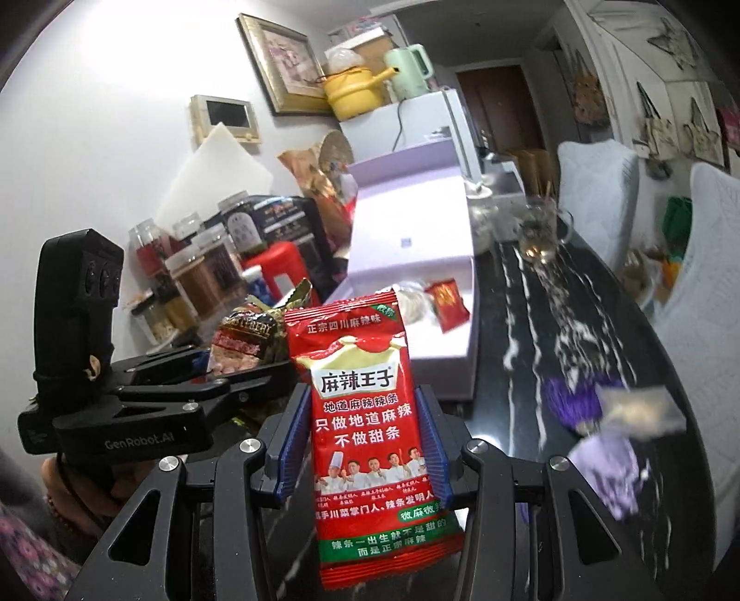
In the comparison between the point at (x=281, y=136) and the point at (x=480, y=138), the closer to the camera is the point at (x=281, y=136).
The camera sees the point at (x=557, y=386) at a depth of 0.232 m.
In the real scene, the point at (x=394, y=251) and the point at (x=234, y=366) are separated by 0.374 m, point to point.
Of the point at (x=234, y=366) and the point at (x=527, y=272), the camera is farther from the point at (x=527, y=272).
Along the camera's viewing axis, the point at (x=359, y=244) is 0.512 m out.
